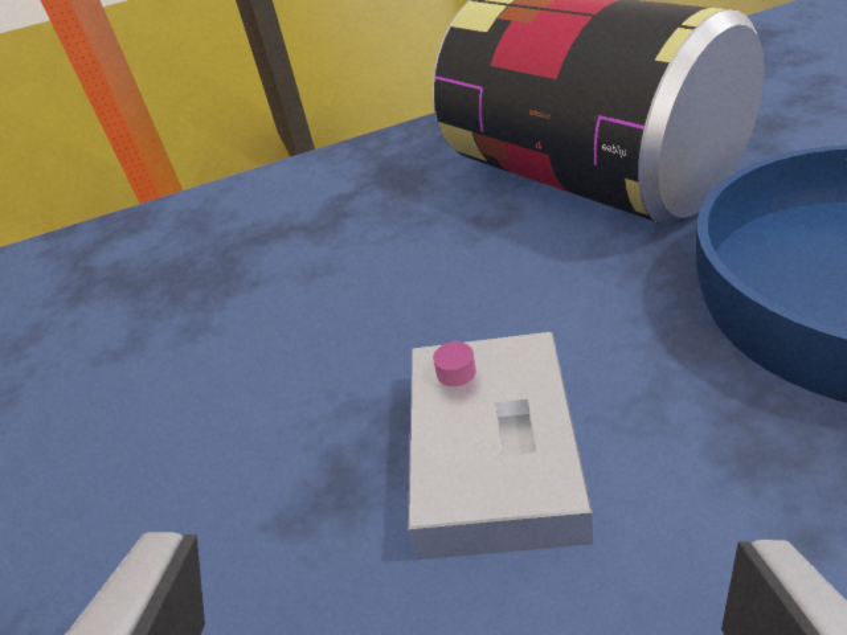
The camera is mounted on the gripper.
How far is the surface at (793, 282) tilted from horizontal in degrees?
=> 0
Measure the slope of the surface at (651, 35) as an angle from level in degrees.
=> 22
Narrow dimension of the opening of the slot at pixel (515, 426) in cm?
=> 0.9
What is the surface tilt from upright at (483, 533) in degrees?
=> 0
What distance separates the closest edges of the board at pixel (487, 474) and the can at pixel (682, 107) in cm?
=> 6.4
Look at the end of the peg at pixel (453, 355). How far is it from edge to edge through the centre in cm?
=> 1.2
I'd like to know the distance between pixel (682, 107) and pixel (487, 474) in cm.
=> 13.5
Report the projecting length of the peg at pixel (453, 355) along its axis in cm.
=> 0.7
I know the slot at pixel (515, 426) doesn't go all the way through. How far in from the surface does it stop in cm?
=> 0.6
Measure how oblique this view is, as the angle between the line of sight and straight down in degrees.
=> 51
